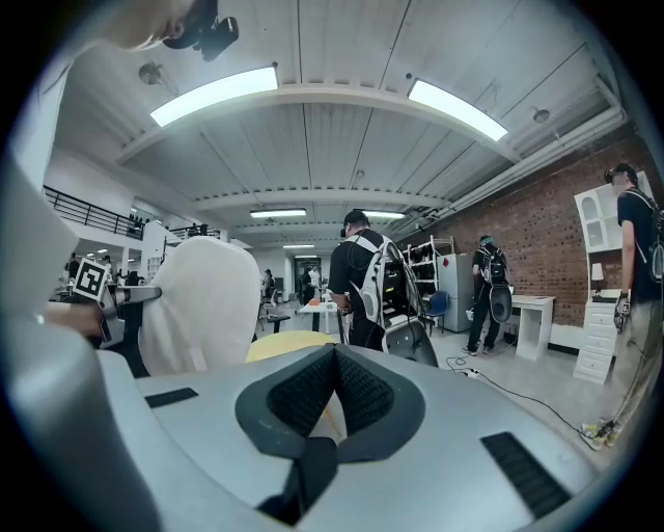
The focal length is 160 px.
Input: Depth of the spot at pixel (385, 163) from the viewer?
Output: 2.12 meters
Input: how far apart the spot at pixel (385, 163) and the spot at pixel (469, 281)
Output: 2.60 meters
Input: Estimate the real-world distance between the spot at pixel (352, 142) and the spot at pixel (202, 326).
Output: 2.35 meters
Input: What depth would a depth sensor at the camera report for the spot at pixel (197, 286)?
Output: 0.28 meters
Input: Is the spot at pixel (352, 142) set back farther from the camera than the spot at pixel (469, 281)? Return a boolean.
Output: False
